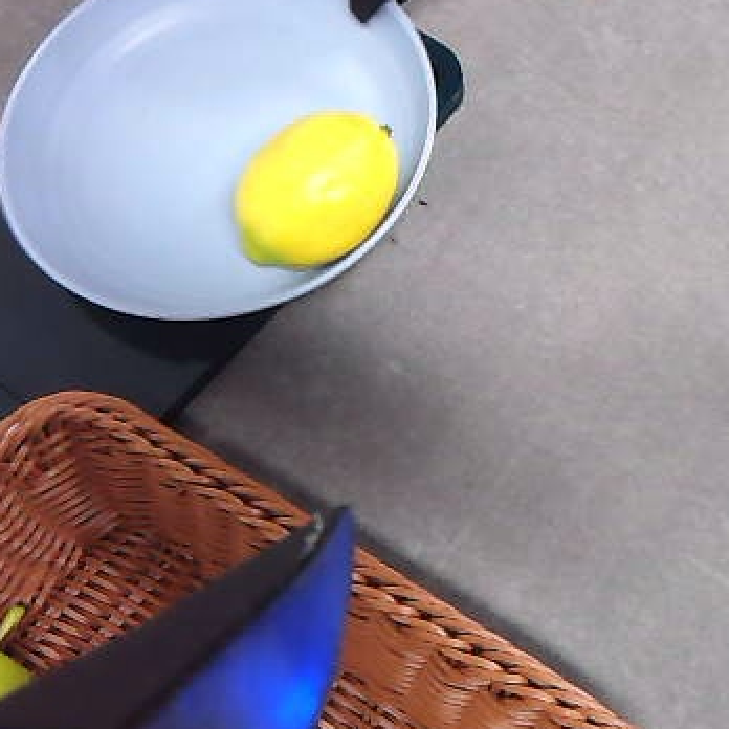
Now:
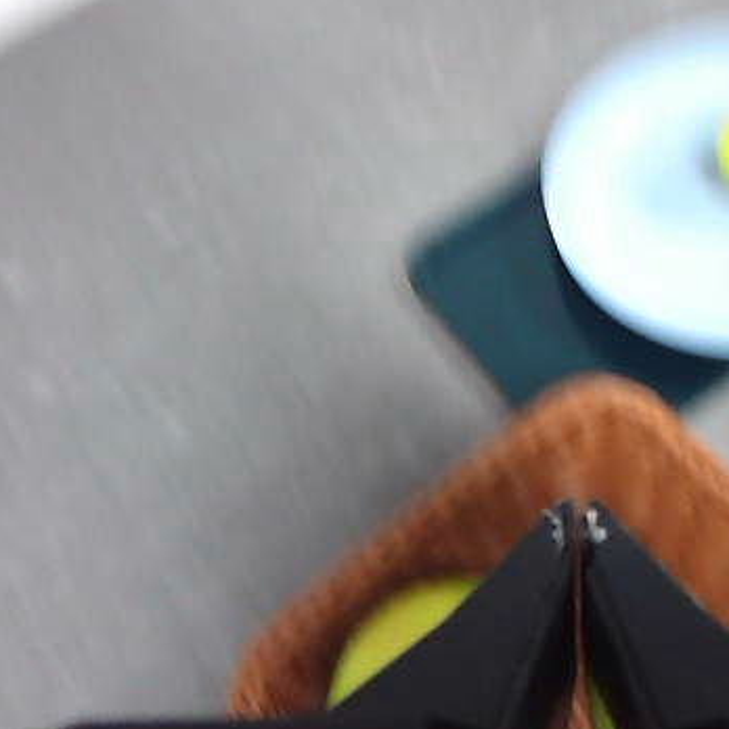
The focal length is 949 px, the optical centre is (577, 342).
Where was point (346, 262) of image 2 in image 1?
out of view
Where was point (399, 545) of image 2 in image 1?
out of view
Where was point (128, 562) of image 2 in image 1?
out of view
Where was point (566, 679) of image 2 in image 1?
on the gripper
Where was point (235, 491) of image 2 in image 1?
out of view
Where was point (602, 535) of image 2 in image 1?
on the gripper
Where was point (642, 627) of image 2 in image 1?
on the gripper
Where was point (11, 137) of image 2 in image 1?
out of view
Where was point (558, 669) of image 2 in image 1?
on the gripper
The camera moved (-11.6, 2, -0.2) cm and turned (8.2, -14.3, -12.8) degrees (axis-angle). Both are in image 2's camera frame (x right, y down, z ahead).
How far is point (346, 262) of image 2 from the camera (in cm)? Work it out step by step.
Same point in image 1: out of view, so can't triangulate
Depth by eye: about 52.1 cm
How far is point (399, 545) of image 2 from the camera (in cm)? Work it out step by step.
Same point in image 1: out of view, so can't triangulate
Depth by eye: about 36.0 cm
